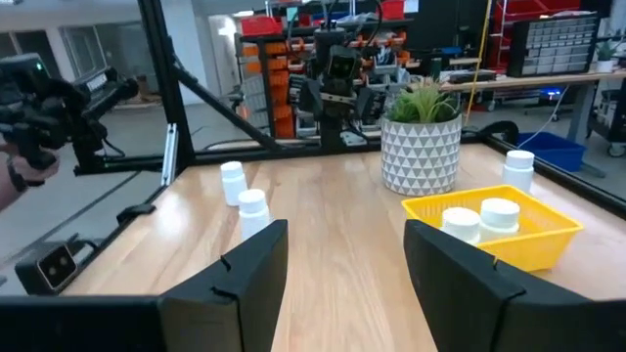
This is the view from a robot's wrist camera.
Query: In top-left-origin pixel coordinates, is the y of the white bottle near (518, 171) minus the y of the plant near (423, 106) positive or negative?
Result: positive
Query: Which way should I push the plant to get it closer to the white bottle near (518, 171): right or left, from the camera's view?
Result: right
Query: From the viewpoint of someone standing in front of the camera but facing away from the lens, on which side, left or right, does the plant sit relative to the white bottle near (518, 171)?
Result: left
